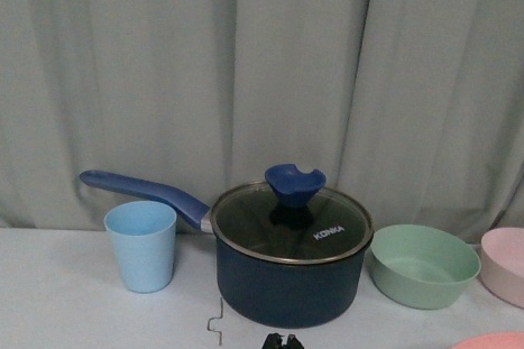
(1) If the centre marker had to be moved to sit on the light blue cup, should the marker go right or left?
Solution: left
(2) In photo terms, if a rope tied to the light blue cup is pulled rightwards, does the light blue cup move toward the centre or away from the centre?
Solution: toward the centre
